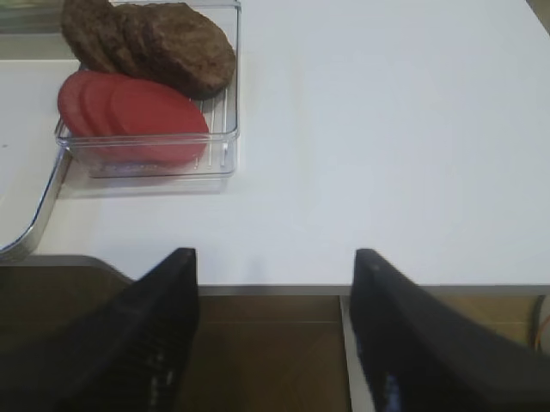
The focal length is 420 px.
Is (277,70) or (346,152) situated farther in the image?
(277,70)

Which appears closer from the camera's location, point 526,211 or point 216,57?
point 526,211

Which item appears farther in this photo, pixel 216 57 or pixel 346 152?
pixel 216 57

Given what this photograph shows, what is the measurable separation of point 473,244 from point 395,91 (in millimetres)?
175

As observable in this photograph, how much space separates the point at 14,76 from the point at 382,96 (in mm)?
366

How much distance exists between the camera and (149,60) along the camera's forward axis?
0.36 m

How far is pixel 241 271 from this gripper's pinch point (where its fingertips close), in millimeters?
175

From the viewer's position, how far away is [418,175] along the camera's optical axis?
1.139 ft

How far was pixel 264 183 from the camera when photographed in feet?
1.12

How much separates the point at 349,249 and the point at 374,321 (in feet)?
0.68

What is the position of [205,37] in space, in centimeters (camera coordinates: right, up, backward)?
(-6.7, 14.6, -39.4)

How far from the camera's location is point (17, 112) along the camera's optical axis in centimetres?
39.0

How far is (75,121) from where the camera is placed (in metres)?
0.31

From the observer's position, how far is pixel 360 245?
306mm

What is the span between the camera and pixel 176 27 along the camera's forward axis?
37.4 cm

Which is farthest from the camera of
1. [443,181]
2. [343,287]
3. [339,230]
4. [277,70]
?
[277,70]

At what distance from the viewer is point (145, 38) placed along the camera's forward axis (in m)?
0.35

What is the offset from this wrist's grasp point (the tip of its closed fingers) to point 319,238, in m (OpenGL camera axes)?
(0.031, -0.008, -0.188)

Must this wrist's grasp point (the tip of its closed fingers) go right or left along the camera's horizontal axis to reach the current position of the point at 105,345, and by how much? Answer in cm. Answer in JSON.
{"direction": "left", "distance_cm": 2.7}

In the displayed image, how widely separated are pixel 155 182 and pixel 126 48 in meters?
0.12

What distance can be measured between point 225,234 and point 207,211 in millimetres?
26

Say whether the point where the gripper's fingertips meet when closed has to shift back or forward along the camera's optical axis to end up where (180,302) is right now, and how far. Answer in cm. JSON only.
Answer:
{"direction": "back", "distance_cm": 2.1}

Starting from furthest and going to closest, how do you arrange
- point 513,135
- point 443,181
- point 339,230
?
point 513,135 → point 443,181 → point 339,230

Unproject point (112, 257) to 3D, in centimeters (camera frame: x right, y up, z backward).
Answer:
(-11.7, -4.6, -30.0)

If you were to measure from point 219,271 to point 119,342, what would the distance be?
8.95 inches

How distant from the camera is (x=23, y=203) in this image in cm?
32.6

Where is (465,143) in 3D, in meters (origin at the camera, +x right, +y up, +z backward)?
(0.164, 0.043, -0.369)
